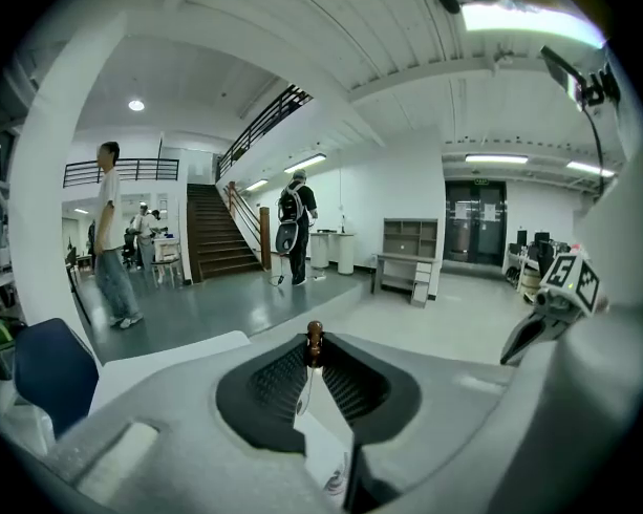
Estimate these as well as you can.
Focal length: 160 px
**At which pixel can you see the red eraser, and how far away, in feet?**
Not in the image.

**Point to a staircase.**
x=215, y=233

